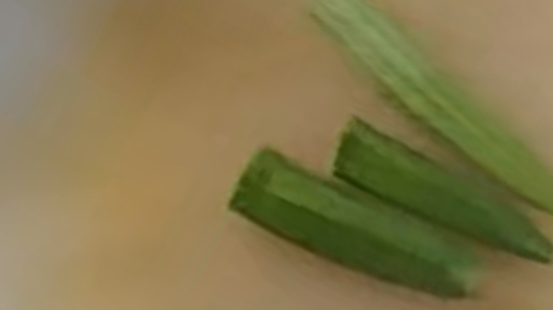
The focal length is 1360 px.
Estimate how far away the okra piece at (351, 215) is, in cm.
37.7
